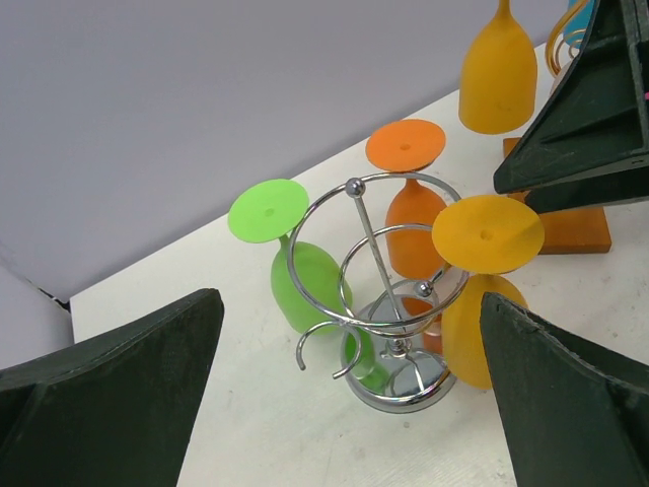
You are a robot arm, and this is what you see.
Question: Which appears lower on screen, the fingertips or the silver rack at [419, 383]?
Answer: the silver rack at [419, 383]

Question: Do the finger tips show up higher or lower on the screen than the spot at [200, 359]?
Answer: higher

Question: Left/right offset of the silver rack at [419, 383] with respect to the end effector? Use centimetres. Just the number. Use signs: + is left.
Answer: -7

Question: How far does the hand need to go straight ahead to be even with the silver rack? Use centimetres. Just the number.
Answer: 12

